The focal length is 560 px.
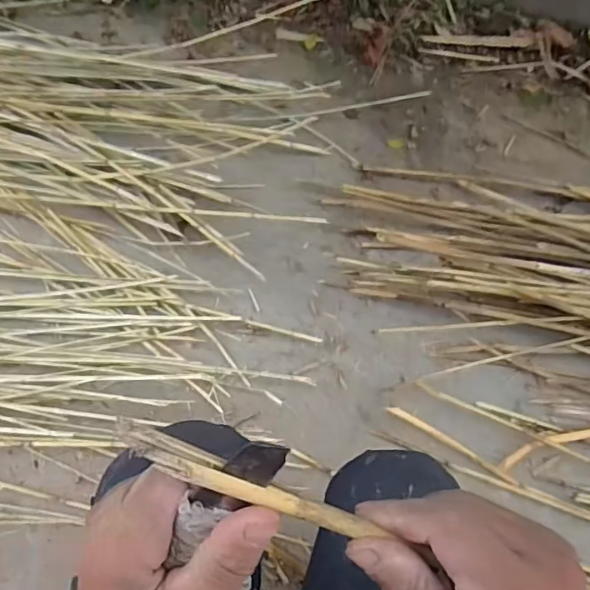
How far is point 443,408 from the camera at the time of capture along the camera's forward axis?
93.6cm

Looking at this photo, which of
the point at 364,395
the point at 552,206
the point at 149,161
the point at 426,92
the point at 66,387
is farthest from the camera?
the point at 426,92

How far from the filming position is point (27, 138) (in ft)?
3.63

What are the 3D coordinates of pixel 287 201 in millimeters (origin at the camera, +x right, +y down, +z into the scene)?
(-18, -176, 1132)

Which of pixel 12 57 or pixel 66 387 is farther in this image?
pixel 12 57

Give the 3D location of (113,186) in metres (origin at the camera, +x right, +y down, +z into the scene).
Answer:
(-0.340, -0.196, 1.067)

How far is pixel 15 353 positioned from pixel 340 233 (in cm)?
62.1

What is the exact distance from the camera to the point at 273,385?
3.070ft

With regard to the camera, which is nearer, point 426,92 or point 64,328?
point 64,328

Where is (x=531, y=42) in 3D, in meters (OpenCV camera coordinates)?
(0.535, -0.562, 1.392)

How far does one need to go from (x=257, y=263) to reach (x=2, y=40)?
0.72 meters

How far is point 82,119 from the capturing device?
1139 millimetres

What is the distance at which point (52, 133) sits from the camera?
43.31 inches

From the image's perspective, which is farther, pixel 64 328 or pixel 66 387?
pixel 64 328

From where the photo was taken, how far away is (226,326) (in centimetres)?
97.8

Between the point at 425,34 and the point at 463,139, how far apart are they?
32.3cm

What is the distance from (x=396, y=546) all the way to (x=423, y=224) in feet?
3.16

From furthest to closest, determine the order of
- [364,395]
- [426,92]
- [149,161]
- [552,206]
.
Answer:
[426,92], [552,206], [149,161], [364,395]

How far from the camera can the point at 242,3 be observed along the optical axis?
1.43 meters

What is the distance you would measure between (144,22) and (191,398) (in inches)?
36.89

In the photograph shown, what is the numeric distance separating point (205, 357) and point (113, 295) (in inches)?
7.85

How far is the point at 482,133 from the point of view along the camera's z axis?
1.29 m

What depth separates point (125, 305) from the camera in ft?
3.18
